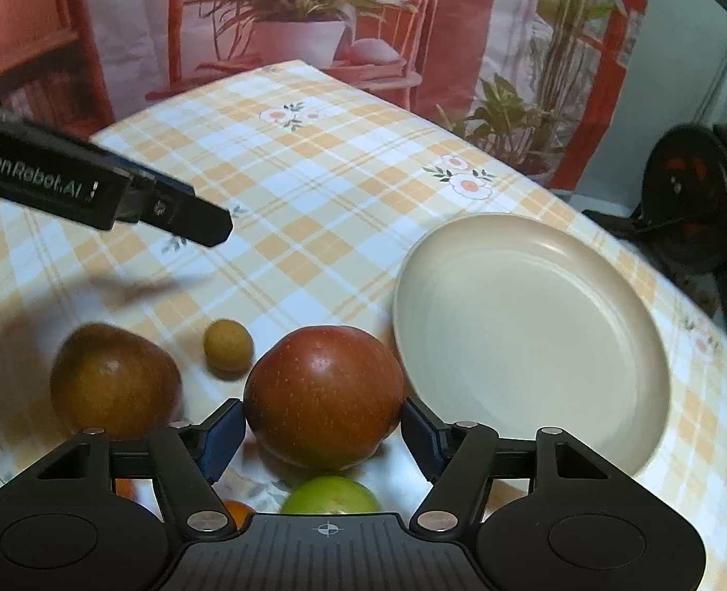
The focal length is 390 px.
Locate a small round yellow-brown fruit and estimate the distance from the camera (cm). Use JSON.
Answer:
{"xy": [227, 344], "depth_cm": 18.8}

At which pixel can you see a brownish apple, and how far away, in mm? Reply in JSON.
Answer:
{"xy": [114, 380], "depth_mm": 132}

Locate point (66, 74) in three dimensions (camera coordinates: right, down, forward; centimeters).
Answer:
(-45.6, -36.7, 41.0)

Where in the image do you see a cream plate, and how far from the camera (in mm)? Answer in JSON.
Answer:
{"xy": [603, 284], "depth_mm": 254}

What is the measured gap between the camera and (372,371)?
130 millimetres

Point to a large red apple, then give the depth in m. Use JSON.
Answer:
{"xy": [324, 394], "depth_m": 0.122}

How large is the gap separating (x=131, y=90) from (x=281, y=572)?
68.5 cm

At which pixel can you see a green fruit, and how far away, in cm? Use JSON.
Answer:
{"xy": [331, 497], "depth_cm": 12.7}

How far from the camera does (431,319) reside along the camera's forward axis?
0.757 ft

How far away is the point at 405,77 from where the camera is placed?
2.017 feet

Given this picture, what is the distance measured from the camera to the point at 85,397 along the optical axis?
0.417 ft

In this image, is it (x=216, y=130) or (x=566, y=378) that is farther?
(x=216, y=130)

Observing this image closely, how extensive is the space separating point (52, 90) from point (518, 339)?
722 mm

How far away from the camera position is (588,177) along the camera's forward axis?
3.913ft

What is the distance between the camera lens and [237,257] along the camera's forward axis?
9.90 inches

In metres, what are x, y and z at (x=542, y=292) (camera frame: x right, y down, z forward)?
(0.126, -0.003, 0.254)

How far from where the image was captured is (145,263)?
0.790ft

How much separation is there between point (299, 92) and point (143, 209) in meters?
0.378

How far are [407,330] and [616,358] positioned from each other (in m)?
0.154

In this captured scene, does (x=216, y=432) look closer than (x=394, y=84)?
Yes

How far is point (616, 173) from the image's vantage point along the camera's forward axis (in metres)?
1.176

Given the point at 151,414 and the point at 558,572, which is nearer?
the point at 558,572
